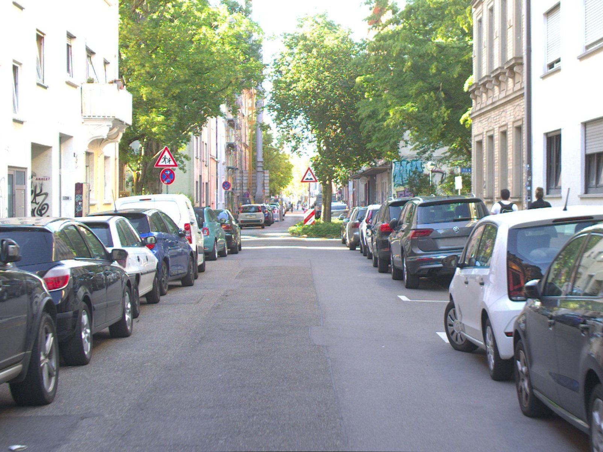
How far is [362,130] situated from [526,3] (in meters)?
25.9

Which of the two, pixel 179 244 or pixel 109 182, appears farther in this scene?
pixel 109 182

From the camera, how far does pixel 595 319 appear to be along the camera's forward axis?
7232mm

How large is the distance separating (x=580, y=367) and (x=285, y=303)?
11470 millimetres

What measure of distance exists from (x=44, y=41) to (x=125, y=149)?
13.7m

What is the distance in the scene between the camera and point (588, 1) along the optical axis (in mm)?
25715

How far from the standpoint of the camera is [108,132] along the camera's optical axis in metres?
38.1

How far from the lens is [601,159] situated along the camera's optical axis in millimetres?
25366

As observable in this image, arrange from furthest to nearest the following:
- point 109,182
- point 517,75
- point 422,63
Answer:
point 422,63 > point 109,182 > point 517,75

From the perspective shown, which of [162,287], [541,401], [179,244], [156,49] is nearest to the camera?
[541,401]

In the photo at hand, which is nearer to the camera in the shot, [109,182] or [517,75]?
[517,75]

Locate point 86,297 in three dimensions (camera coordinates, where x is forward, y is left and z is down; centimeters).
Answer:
(1206, 200, 66)

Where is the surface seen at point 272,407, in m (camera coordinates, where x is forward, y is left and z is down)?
(9.54, 0.21, 1.33)

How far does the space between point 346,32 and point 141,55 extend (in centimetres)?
1189

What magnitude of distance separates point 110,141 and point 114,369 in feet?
97.4

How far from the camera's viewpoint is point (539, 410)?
922cm

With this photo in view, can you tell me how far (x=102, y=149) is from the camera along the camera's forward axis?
4000 centimetres

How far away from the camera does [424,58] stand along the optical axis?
152 feet

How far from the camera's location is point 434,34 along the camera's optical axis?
159 feet

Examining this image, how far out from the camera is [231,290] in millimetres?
21697

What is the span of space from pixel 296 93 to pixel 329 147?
549 centimetres

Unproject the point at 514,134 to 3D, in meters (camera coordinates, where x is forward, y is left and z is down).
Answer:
(35.66, -5.90, -2.51)

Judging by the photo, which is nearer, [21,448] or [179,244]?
[21,448]
